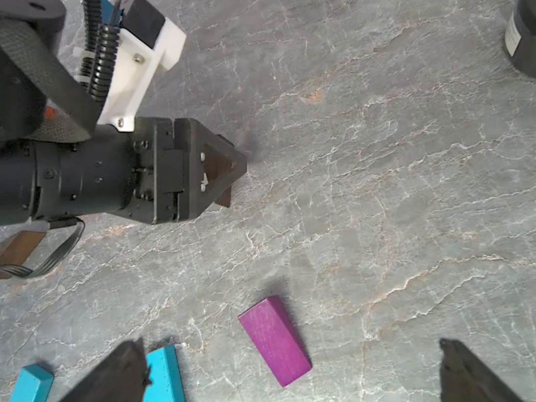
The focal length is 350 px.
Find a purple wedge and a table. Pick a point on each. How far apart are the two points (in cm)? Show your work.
Purple wedge: at (275, 341), depth: about 27.7 cm
Table: at (488, 240), depth: about 26.5 cm
Difference across the image: about 17.8 cm
Depth difference = 27.7 - 26.5 = 1.2 cm
Straight-line distance = sqrt(difference across the image^2 + depth difference^2) = sqrt(17.8^2 + 1.2^2) = 17.8 cm
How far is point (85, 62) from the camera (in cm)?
18.4
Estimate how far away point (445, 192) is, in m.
0.282
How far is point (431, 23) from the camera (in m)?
0.322
